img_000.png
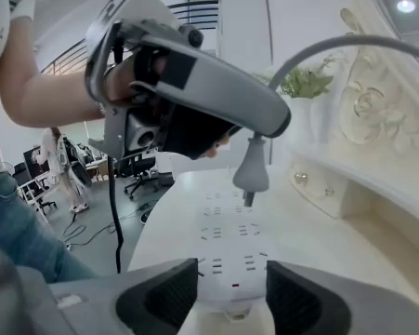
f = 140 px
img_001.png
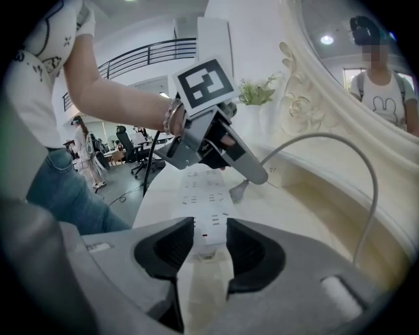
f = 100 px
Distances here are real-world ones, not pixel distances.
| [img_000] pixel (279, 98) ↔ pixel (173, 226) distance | 21.2 centimetres |
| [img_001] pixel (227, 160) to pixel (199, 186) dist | 9.1 centimetres |
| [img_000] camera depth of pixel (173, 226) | 20.8 centimetres |
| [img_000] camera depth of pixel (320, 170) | 18.8 centimetres |
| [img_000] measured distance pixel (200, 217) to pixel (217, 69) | 19.6 centimetres |
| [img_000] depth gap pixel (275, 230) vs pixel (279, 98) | 8.4 centimetres |
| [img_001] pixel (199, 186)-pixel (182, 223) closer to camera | Pixel (182, 223) |
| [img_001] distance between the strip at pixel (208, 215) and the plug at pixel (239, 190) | 10.6 centimetres |
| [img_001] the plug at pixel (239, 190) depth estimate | 21.1 centimetres |
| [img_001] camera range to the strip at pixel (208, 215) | 12.9 centimetres |
